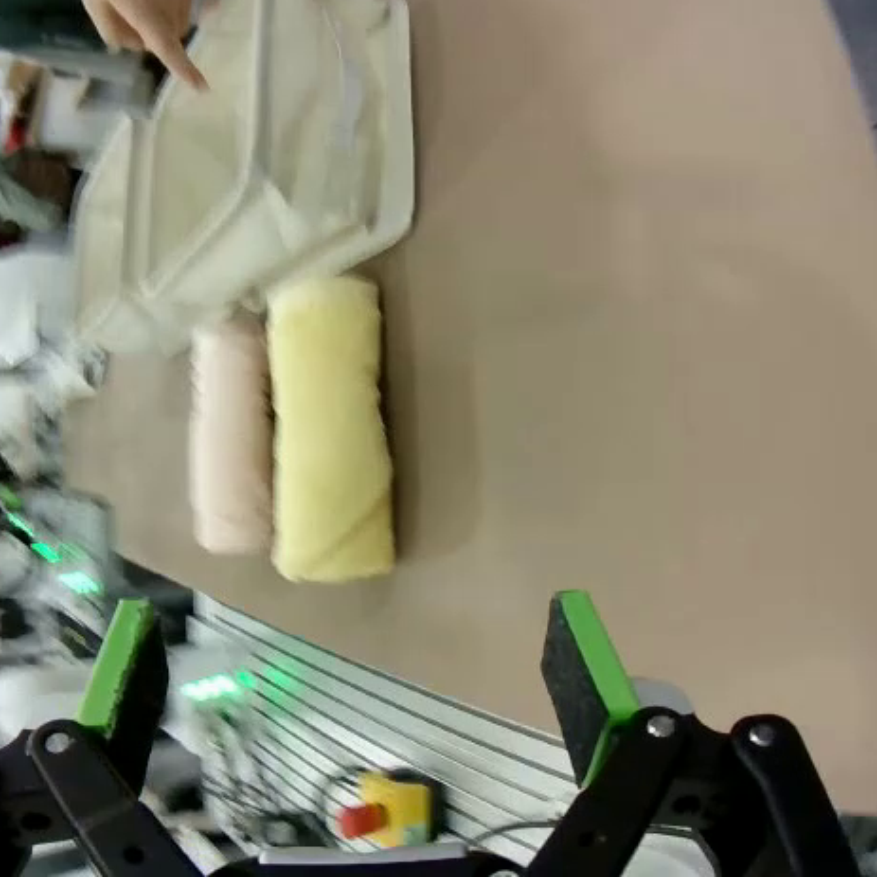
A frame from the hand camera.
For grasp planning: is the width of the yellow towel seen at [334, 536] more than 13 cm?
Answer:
no
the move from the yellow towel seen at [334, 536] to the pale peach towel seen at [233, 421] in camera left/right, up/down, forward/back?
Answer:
left: 9.6 cm, up: 7.9 cm, forward: 14.9 cm
